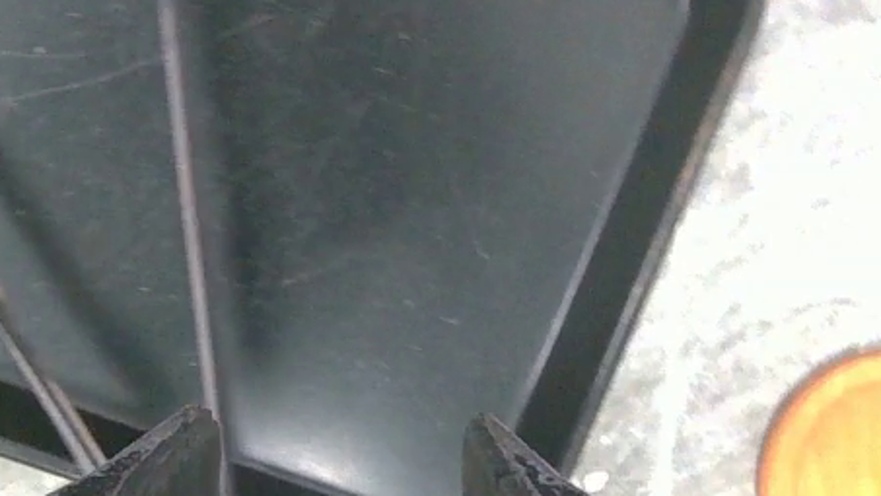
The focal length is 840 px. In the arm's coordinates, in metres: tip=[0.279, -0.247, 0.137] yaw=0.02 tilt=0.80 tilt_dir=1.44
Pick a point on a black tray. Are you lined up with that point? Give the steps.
Black tray: pixel (481, 12)
Going straight down, the gripper lands at: (294, 339)
Offset right in the picture ≈ 0.060 m
Offset up in the picture ≈ 0.106 m
Picture right, in the arm's axes = (cos(yaw), sin(yaw)) = (cos(0.02), sin(0.02)) = (1.000, 0.020)
Picture up, in the arm's axes = (-sin(yaw), cos(yaw)) = (-0.020, 1.000)
Move = offset right × picture right + offset up × picture up = 0.060 × (1.000, 0.020) + 0.106 × (-0.020, 1.000) = (0.058, 0.107) m
Target = tip + move = (0.279, -0.247) + (0.058, 0.107) = (0.337, -0.140) m
Length of the move = √(0.058² + 0.107²) = 0.122 m
Lined up (within 0.02 m)? 0.122 ≥ 0.02, so no
